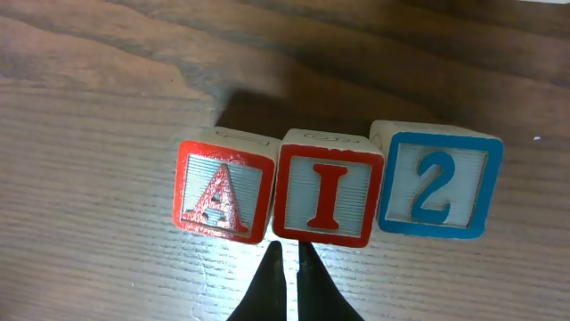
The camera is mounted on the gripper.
Work out how far the block @ column 443, row 157 is from the camera's viewpoint. Give it in millimetres.
78

Work out how far the cube @ column 226, row 165 is from the camera's viewpoint. Give it in millimetres.
84

Could you tell me the side and height adjustment to line the gripper up with the cube @ column 226, row 165, in millimetres? Positive means right and up.
-16, 34

Side of the block @ column 443, row 157 with respect to the end effector: left or right?
right

